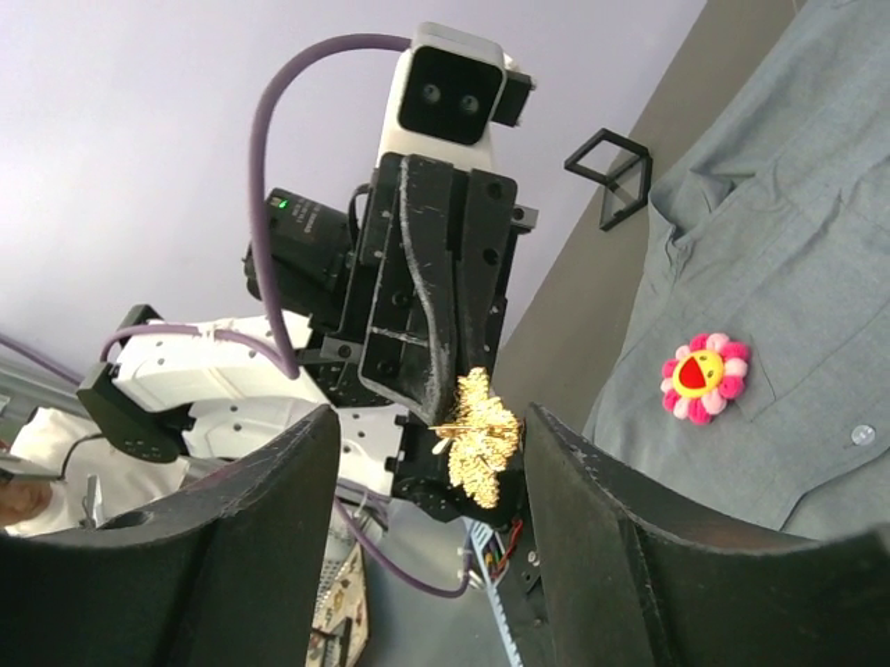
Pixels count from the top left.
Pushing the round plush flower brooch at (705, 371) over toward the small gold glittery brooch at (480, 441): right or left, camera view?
Left

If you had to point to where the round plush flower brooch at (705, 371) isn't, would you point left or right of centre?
Left

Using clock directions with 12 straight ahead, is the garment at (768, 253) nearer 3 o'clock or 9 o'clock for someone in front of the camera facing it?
9 o'clock

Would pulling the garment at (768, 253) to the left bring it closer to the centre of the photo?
Yes

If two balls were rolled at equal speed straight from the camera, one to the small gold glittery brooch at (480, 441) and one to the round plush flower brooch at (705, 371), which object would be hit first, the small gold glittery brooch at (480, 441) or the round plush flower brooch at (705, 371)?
The small gold glittery brooch

